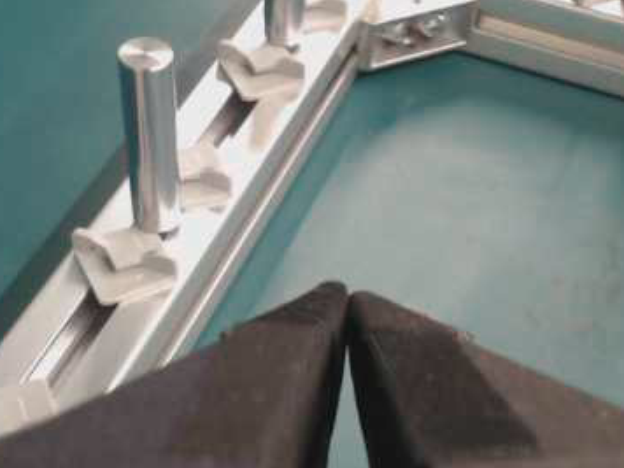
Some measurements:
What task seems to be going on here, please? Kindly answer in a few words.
Possibly handling pegs on a rail
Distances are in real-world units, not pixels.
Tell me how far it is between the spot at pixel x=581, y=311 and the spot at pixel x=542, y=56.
10.2cm
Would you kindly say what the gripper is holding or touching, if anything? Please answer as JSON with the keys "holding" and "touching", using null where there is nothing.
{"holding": null, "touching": null}
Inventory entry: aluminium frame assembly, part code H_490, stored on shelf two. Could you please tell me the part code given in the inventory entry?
The part code given in the entry is H_490.
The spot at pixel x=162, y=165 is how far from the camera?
26.1cm
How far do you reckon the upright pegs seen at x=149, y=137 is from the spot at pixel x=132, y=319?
4.2cm
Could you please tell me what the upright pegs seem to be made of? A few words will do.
Shiny, silvery metal
